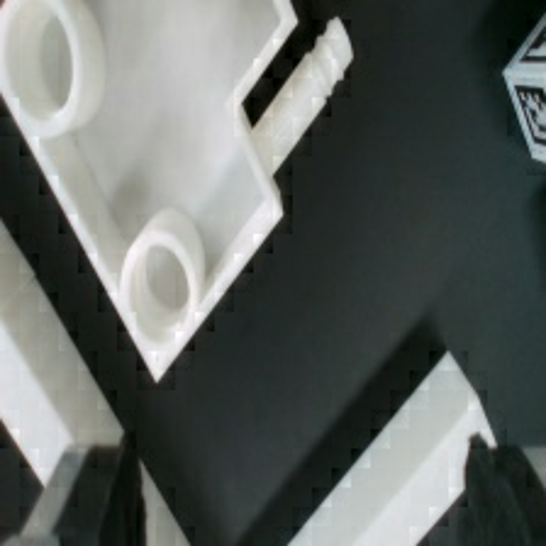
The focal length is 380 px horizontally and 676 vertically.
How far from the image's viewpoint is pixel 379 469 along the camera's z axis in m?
0.20

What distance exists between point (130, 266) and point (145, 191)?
0.03 metres

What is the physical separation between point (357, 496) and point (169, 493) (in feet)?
0.34

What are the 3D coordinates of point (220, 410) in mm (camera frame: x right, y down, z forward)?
(-30, 43, 208)

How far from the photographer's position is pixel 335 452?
21.4 centimetres

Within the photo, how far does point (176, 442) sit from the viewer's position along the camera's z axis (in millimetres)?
209

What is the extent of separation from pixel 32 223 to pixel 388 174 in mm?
173

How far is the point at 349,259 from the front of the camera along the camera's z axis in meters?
0.20

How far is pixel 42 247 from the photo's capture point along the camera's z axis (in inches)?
7.42

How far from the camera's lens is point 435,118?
0.19m

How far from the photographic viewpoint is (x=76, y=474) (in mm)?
72

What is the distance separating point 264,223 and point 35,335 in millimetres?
114

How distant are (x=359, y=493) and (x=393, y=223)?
81mm

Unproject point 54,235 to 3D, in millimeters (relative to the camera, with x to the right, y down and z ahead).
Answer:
(-108, -9, 188)

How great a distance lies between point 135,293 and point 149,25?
68 millimetres

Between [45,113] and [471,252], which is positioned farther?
[471,252]

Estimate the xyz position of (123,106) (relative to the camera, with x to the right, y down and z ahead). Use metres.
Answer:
(-0.071, -0.042, 0.179)

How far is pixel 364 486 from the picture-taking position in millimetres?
203

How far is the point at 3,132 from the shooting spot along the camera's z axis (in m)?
0.18

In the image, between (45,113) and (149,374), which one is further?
(149,374)
